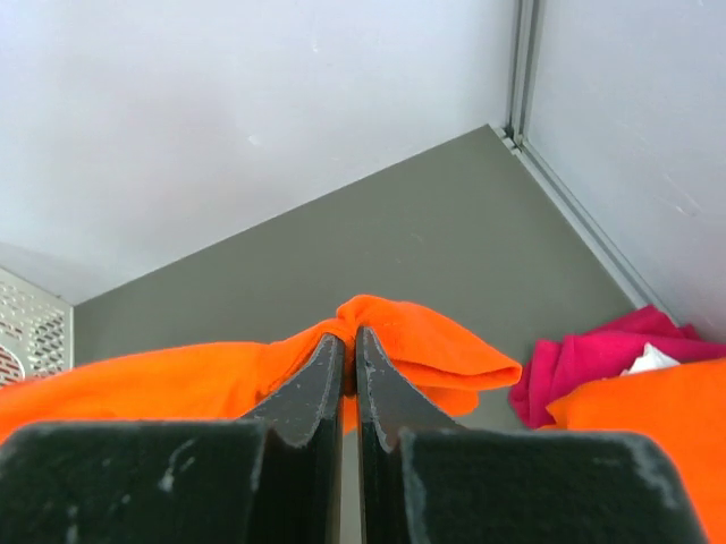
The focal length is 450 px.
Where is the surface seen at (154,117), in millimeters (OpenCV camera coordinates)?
(-269, -205, 570)

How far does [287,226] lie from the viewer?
2.544ft

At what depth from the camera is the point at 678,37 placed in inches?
16.82

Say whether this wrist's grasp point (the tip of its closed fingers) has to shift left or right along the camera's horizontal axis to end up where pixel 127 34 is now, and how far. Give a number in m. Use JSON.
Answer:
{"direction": "left", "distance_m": 0.255}

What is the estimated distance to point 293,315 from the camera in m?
0.689

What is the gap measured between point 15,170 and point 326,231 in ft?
1.415

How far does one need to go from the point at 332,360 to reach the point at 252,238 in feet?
2.301

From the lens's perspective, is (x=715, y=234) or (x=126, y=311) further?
(x=126, y=311)

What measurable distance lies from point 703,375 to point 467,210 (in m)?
0.386

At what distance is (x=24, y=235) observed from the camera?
25.29 inches

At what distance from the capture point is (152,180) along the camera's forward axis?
64.6cm

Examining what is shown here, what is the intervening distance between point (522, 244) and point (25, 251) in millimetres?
750

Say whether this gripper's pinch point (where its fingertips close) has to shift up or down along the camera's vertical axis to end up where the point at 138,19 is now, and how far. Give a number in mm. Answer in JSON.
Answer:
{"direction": "up", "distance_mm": 298}

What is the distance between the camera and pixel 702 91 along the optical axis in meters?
0.426

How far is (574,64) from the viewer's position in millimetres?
587

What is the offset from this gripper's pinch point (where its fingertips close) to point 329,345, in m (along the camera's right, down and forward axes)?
(-0.005, -0.001, -0.026)

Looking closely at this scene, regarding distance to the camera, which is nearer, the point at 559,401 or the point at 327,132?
the point at 559,401

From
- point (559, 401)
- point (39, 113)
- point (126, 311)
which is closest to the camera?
point (559, 401)

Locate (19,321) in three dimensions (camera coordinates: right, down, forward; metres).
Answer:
(-0.582, 0.077, 0.745)

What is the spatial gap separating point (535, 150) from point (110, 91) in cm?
65.5

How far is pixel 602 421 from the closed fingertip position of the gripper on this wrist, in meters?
0.375

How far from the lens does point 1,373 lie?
0.704 m

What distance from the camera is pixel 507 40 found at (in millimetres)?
662

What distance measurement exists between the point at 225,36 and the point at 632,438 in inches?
23.54

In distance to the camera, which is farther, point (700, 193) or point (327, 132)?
point (327, 132)

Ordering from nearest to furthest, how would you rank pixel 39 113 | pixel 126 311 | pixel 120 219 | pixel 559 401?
pixel 559 401
pixel 39 113
pixel 120 219
pixel 126 311

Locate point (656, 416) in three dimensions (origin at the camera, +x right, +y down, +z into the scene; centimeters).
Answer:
(27.7, 13.3, 41.4)
